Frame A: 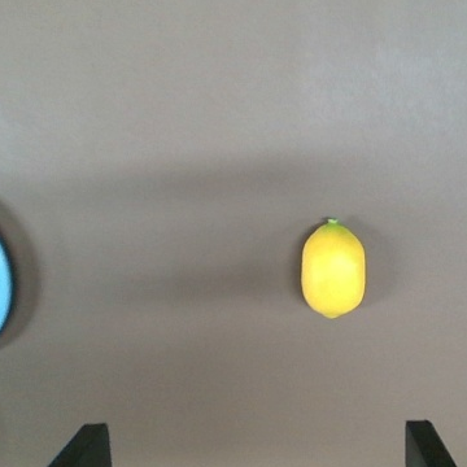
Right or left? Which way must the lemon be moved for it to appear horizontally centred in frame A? Left.
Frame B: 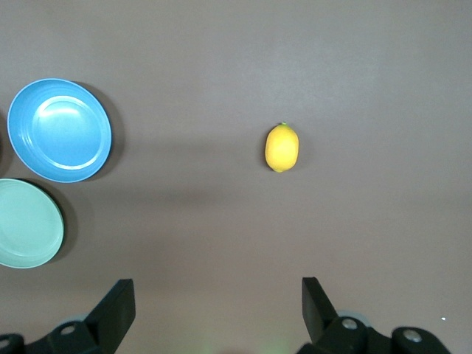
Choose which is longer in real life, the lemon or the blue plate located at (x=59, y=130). The blue plate.
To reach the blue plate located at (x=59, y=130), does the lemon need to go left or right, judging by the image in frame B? Left.
